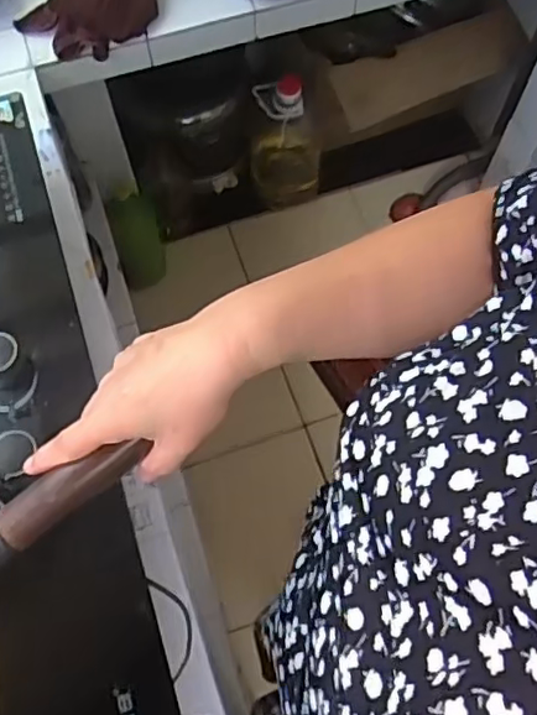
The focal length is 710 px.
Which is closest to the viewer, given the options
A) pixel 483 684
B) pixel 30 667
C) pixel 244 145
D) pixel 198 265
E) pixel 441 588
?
pixel 483 684

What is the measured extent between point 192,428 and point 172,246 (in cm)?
123.1

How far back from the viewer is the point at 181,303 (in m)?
1.689

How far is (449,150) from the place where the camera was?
1.644 metres

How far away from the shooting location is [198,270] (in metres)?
1.658

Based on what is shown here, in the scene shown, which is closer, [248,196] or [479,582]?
[479,582]

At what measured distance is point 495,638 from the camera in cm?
26.3

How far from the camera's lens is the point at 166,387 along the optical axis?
40.2 centimetres

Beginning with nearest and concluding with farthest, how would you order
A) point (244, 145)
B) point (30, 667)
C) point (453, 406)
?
point (453, 406)
point (30, 667)
point (244, 145)

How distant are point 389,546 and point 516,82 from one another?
1.478 meters

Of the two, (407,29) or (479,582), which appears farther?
(407,29)

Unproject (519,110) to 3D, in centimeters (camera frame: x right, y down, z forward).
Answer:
(47.4, -46.6, 130.0)

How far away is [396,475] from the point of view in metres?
0.323

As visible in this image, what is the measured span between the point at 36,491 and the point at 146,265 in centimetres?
116.0

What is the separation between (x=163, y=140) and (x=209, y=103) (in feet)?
0.375

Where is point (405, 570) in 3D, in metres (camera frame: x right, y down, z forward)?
(0.058, 0.090, 0.311)

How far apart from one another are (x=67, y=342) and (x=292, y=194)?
1033mm

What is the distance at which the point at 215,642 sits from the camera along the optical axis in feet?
3.134

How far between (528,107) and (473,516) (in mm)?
1184

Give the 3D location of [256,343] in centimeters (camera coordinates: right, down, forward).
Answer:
(-0.6, -0.8, 39.3)

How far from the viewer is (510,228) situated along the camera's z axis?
0.394 metres

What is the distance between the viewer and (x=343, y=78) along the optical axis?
1320 mm

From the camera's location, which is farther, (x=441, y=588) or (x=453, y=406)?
(x=453, y=406)
